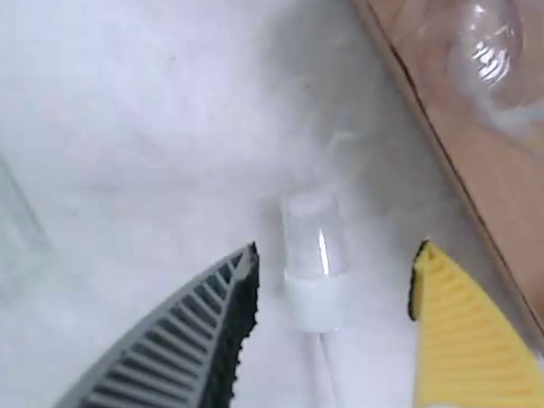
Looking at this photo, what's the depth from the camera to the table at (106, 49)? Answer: 162 mm
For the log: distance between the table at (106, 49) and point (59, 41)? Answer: 15 mm
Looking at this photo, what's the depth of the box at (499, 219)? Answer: 162 mm
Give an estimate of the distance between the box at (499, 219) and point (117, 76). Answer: 131 mm
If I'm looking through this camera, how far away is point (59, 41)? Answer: 163 mm
